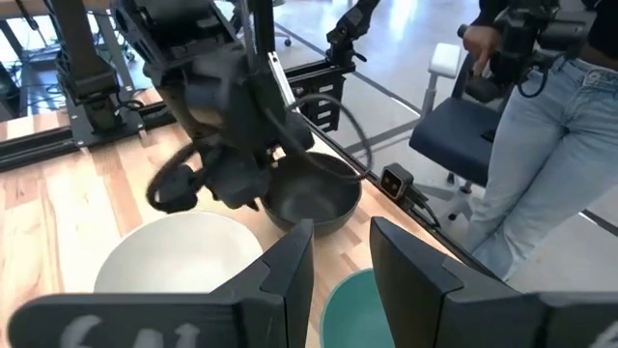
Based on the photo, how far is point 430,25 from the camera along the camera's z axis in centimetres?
394.2

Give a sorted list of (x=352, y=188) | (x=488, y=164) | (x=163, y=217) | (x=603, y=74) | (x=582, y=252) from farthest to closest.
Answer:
1. (x=582, y=252)
2. (x=488, y=164)
3. (x=603, y=74)
4. (x=352, y=188)
5. (x=163, y=217)

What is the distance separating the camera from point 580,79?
0.708 m

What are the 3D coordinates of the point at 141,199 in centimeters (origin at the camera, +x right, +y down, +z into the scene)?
(-28.8, 3.8, 52.5)

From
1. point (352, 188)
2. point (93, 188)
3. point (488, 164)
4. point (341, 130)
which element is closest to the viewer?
point (352, 188)

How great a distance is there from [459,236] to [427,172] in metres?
0.558

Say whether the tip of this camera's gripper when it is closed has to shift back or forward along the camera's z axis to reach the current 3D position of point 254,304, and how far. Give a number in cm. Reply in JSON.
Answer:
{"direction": "back", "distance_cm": 7.2}

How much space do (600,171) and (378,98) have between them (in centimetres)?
194.0

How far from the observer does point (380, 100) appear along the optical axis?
2566 mm

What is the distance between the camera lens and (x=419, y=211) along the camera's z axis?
527mm

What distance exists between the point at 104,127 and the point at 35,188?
158 millimetres

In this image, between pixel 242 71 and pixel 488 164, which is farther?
pixel 488 164

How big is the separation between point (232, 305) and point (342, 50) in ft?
3.011

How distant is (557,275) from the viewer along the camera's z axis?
54.30 inches

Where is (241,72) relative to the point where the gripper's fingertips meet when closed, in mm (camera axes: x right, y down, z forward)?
(-63, -97, 125)

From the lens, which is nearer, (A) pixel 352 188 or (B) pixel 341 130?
(A) pixel 352 188

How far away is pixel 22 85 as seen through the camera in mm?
1994

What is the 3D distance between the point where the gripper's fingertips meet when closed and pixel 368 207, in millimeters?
429

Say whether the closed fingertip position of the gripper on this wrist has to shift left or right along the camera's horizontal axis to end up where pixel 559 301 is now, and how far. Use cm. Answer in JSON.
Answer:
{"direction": "right", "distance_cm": 1.8}

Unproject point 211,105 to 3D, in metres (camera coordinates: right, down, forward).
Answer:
(-0.077, -0.055, 0.241)

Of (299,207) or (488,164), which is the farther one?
(488,164)

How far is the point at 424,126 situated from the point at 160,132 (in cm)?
98.1

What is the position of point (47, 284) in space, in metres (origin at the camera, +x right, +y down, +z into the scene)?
(-0.348, 0.141, 0.408)

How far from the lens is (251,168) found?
0.992ft

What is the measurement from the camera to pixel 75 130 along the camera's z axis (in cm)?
61.8

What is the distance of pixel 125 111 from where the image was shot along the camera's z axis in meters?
0.650

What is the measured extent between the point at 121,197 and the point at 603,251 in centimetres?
199.2
